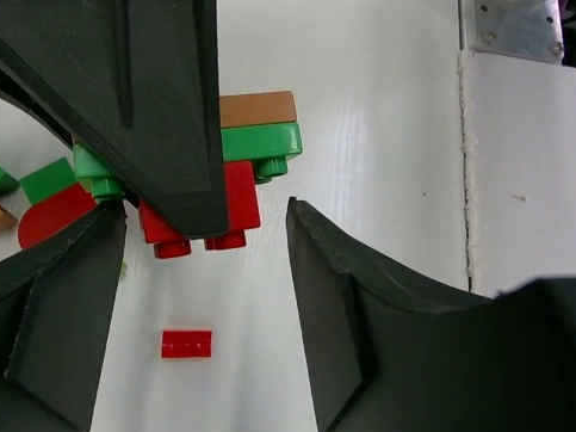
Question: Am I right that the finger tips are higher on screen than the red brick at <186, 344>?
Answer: Yep

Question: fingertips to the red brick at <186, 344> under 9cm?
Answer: Nope

